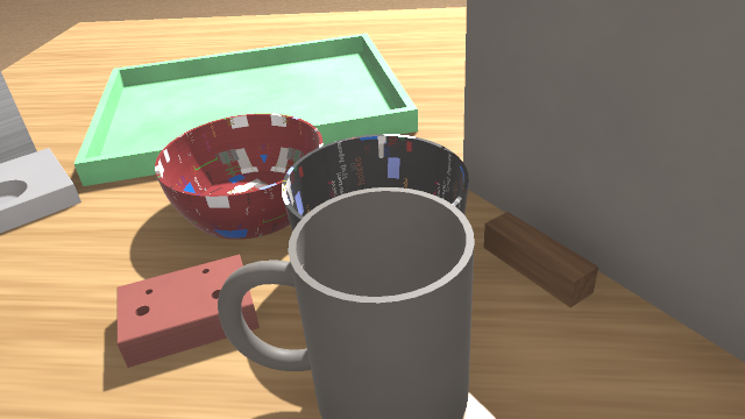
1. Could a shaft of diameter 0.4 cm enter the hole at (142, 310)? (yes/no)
yes
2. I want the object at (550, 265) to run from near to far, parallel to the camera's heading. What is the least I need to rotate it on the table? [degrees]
32
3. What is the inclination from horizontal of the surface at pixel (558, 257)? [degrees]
0
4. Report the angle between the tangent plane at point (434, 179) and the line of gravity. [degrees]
5
